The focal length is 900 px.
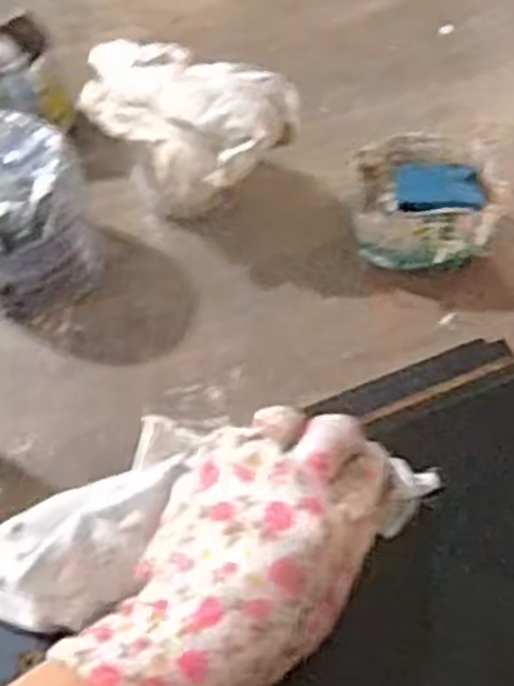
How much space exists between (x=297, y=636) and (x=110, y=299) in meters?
0.337

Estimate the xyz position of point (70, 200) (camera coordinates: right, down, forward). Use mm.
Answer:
(-116, -92, 590)

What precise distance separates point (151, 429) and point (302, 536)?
0.321 feet

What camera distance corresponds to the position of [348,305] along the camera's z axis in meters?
0.626

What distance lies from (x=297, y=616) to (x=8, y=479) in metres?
0.267

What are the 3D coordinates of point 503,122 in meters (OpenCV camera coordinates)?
(0.206, -0.185, 0.720)

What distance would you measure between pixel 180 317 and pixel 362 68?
11.14 inches

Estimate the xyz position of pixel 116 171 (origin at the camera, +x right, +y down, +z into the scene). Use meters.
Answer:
(-0.103, -0.130, 0.689)

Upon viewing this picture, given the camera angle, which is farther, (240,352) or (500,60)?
(500,60)

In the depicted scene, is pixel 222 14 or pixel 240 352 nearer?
pixel 240 352

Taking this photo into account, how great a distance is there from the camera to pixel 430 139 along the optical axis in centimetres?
63.4

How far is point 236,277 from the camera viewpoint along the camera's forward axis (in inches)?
25.74

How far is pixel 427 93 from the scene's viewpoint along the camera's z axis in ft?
2.412

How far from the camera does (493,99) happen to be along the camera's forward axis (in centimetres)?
73.5

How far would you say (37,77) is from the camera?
2.171ft

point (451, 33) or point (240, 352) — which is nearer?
point (240, 352)

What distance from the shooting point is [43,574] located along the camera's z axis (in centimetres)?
39.3

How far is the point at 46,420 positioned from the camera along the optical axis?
596 mm

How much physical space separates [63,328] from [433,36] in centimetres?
41.9

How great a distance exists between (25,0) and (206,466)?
581 millimetres

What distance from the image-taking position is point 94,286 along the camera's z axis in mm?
651
